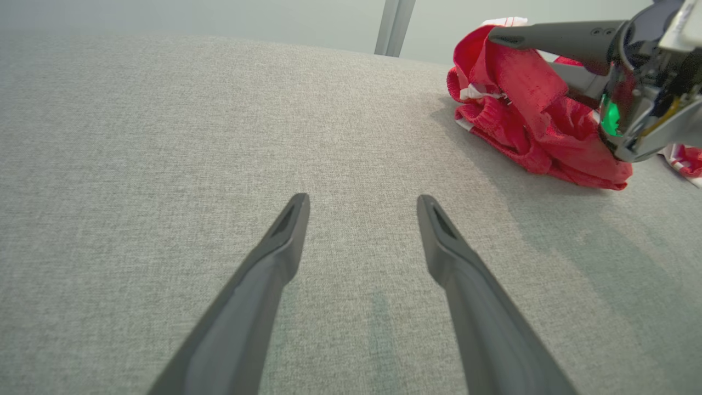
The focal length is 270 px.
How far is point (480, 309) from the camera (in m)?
0.06
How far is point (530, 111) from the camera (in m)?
0.20
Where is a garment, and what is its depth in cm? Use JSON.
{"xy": [537, 125], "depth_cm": 19.7}
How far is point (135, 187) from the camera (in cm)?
15.3
